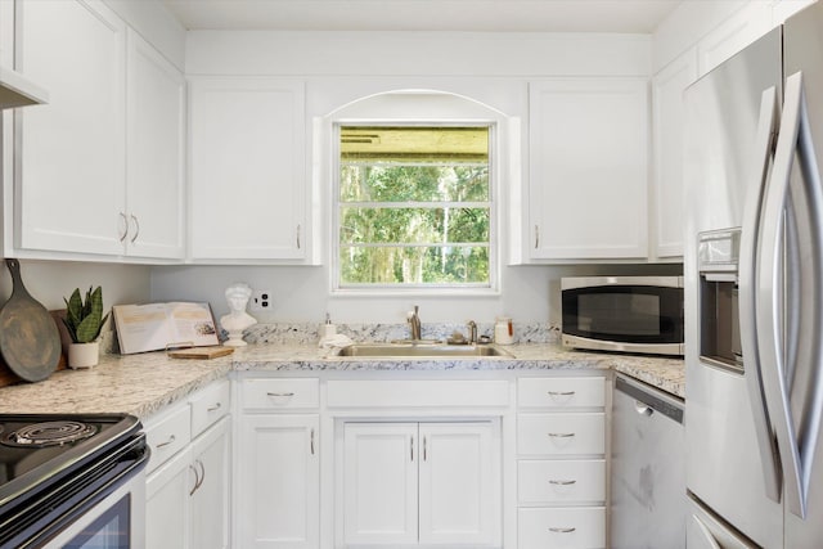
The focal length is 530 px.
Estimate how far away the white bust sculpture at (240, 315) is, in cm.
260.2
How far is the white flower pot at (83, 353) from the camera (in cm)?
195.2
